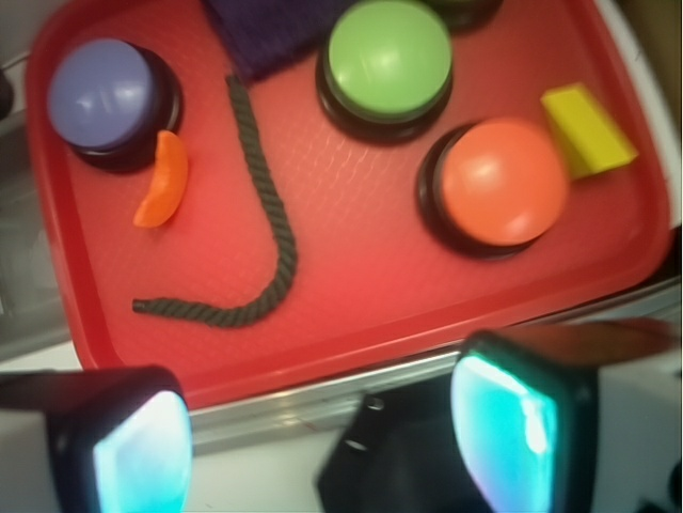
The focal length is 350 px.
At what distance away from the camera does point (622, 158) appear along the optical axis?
0.661 ft

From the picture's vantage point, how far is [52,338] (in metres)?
0.227

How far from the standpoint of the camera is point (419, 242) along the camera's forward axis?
0.736ft

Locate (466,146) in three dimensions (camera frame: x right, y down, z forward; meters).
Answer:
(0.079, -0.063, 0.192)

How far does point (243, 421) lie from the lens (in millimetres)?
219

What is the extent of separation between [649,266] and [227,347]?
0.911 ft

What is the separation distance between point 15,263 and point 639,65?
471 mm

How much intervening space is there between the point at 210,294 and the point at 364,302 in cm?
9.9

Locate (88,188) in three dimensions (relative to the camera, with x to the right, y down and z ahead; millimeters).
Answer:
(-159, -49, 228)

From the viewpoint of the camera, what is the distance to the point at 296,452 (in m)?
0.219

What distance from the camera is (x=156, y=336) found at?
0.738ft

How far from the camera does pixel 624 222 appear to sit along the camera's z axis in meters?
0.222

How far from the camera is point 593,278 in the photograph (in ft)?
0.692

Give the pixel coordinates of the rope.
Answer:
(280,227)
